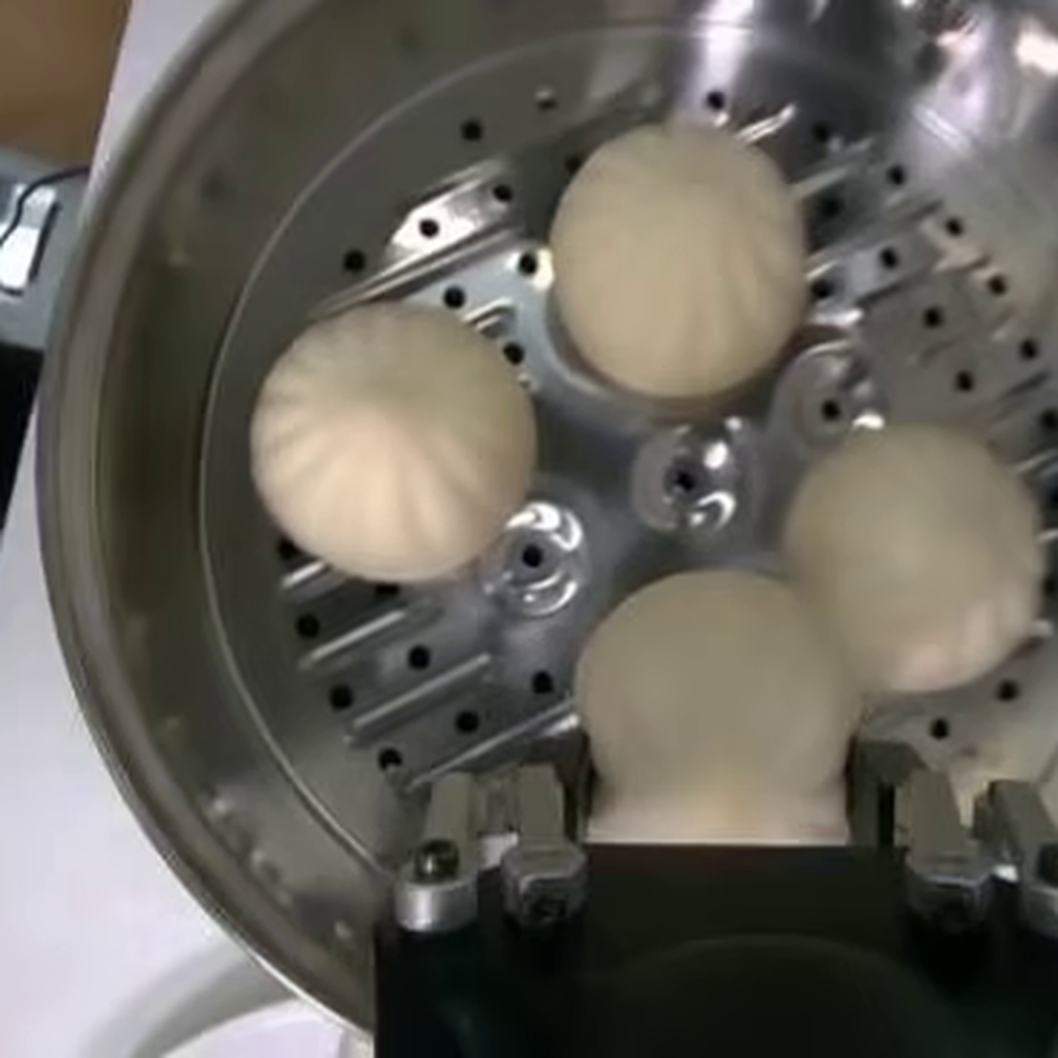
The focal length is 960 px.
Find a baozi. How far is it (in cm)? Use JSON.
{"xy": [912, 556], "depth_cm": 25.0}
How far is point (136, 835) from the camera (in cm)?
40.6
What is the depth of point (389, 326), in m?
0.243
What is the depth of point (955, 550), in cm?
24.8
